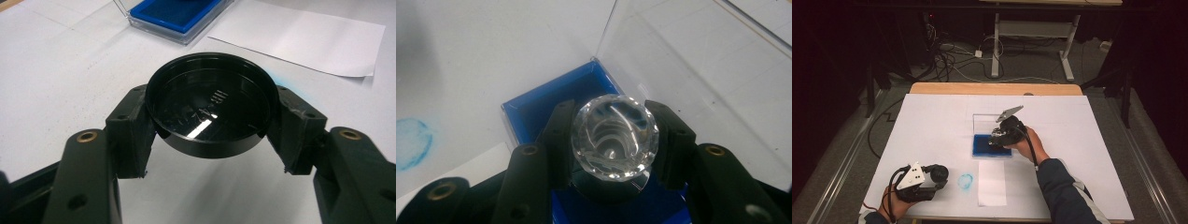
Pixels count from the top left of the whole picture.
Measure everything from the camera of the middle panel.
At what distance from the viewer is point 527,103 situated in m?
0.16

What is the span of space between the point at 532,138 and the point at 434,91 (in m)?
0.11

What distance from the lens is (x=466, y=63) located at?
7.65 inches

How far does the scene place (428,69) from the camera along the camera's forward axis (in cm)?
19.3

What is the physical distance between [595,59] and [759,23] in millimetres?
177

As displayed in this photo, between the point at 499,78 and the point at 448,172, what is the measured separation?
0.09 m

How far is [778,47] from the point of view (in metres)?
0.19

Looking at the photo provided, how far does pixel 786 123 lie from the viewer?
0.16 meters

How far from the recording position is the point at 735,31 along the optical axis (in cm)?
20.1

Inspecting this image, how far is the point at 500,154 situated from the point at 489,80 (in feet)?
0.24

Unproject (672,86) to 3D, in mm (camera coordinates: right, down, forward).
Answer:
(68, -22, 176)

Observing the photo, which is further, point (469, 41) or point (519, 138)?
point (469, 41)

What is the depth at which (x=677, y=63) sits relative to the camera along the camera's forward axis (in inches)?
7.35

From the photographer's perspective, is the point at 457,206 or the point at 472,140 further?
the point at 472,140

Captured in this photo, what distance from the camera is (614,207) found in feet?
0.41

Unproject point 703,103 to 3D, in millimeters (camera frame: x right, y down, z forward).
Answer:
(92, -7, 168)

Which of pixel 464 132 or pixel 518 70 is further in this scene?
pixel 518 70
